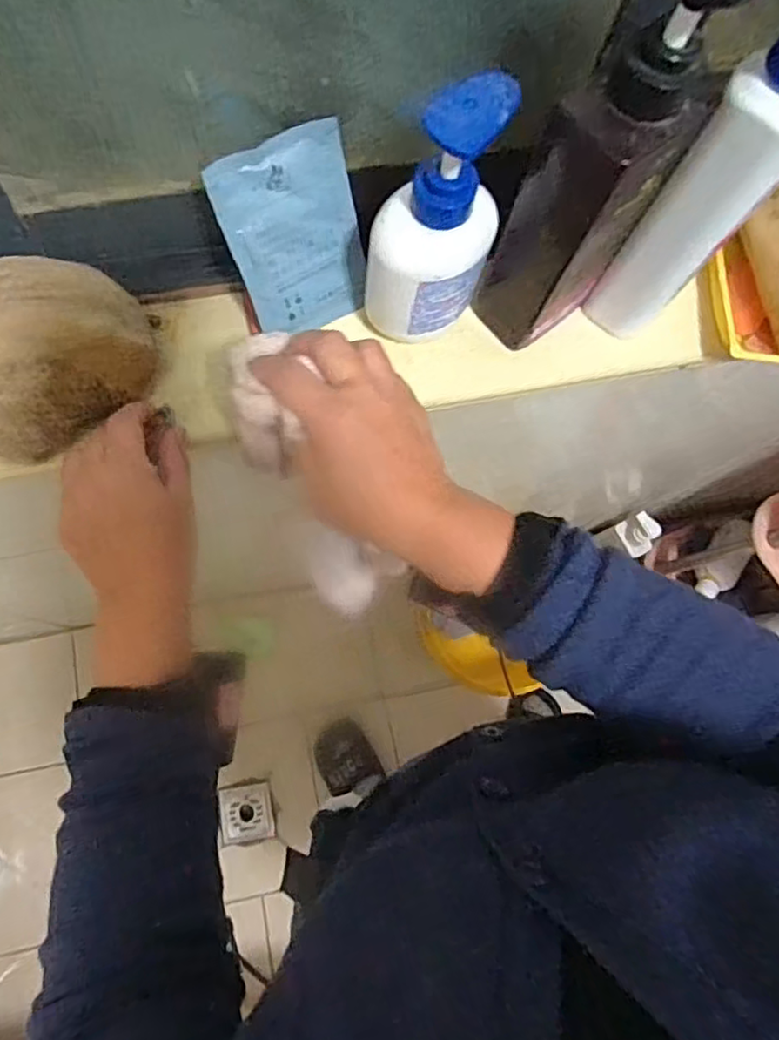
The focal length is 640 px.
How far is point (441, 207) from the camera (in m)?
0.33
